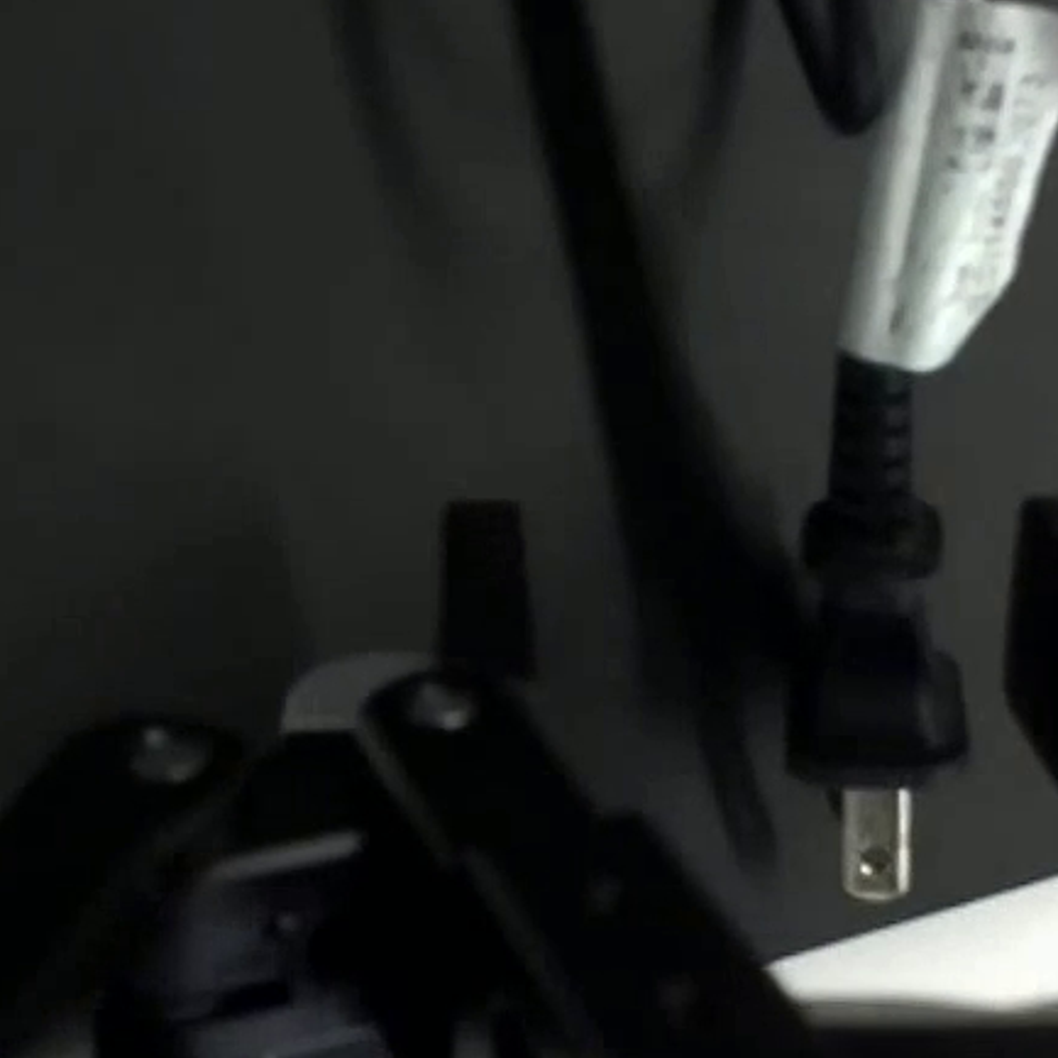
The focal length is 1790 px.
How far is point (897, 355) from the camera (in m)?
0.172
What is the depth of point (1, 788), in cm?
19.1
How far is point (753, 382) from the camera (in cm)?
20.5
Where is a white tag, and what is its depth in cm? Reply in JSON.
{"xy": [963, 147], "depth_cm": 16.4}
